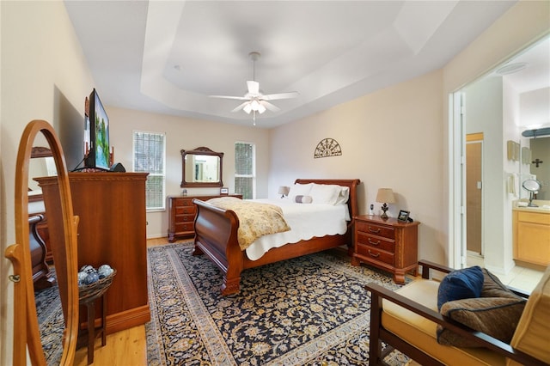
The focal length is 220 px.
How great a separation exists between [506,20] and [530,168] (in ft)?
9.42

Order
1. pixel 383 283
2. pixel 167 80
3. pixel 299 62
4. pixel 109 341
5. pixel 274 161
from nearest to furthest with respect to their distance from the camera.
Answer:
1. pixel 109 341
2. pixel 383 283
3. pixel 299 62
4. pixel 167 80
5. pixel 274 161

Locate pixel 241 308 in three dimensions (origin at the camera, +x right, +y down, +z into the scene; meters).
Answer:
(-0.33, 1.22, 2.17)

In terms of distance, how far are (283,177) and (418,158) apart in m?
3.17

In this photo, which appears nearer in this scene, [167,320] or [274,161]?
[167,320]

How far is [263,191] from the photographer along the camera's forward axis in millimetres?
6227

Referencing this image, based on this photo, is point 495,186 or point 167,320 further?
point 495,186

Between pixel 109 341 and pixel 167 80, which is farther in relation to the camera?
pixel 167 80

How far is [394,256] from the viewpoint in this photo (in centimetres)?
281

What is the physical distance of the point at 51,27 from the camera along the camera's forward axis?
1.50m

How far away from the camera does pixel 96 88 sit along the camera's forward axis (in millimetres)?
3365

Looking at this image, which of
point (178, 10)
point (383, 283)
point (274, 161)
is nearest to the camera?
point (178, 10)

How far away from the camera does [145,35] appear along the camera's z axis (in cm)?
225

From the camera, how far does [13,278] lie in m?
0.73

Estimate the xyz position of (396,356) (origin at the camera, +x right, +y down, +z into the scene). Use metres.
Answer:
(0.88, 1.25, 1.61)

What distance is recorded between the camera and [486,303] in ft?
3.36

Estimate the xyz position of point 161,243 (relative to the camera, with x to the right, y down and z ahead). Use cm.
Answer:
(-218, 117, 431)

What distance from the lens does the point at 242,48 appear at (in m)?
2.90

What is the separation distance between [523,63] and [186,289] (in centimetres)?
468

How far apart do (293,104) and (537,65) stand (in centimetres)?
329

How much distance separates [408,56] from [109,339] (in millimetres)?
4012

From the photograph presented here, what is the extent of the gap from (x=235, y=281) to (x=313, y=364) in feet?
3.84

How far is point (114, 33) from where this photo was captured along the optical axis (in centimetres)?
214
